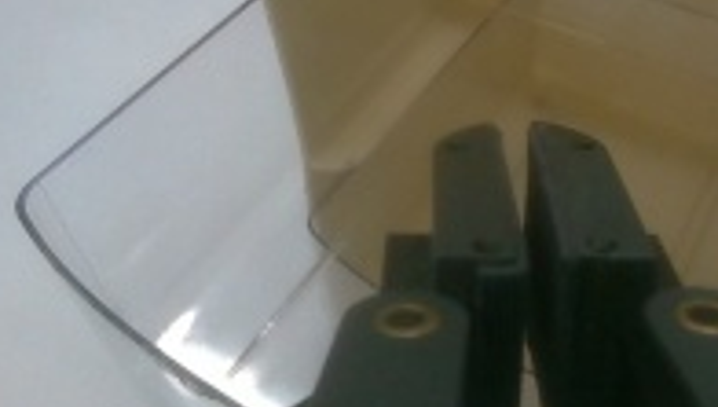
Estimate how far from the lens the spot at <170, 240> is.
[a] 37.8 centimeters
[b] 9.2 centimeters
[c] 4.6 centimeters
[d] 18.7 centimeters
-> d
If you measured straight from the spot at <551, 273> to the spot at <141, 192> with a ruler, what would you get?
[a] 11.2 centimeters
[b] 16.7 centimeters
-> a
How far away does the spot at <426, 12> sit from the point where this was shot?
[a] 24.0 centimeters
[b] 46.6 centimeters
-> a
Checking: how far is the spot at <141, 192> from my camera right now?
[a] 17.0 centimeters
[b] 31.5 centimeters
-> a
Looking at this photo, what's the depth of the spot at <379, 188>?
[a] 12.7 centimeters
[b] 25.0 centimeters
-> b
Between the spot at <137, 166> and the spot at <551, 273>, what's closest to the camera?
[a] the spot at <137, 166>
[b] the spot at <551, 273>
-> b
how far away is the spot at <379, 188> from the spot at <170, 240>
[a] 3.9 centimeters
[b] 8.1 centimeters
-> b
